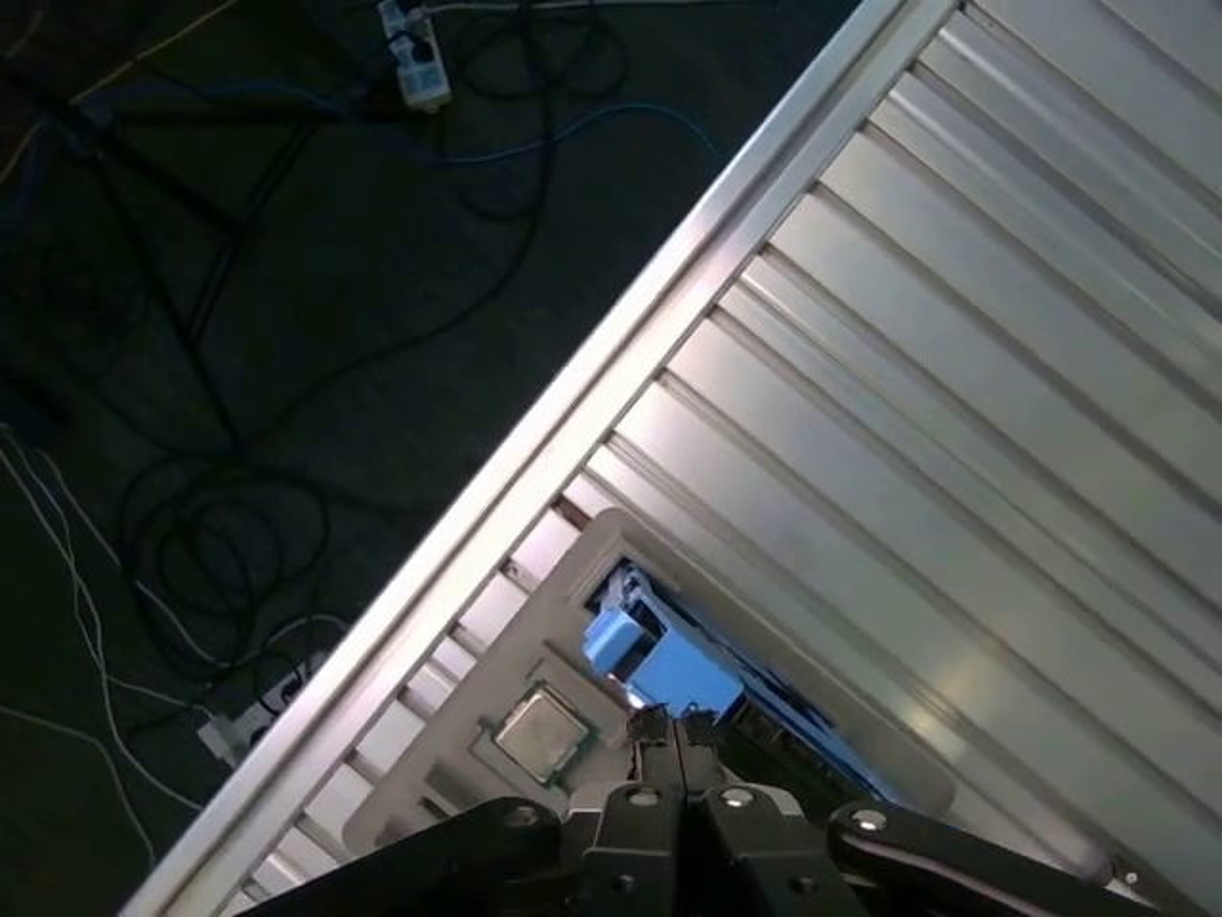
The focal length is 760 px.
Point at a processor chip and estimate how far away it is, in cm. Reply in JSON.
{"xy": [541, 734], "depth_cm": 34.2}
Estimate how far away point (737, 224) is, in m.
0.367
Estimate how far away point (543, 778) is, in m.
0.342
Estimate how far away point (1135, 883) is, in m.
0.340
